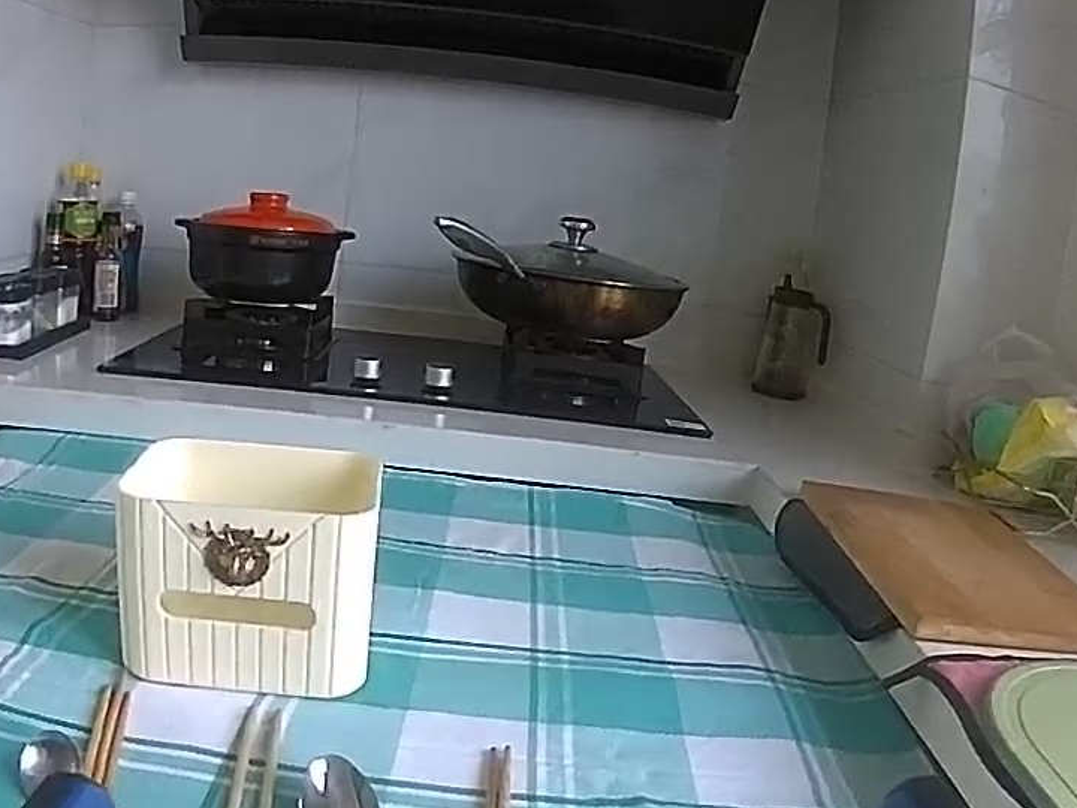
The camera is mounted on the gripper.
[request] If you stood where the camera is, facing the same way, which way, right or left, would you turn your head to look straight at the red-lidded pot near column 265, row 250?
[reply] left
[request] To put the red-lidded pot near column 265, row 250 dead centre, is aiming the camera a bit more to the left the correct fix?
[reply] yes
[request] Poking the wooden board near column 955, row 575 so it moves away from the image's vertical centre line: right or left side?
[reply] left
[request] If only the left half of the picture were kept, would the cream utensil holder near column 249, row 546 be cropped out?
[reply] no
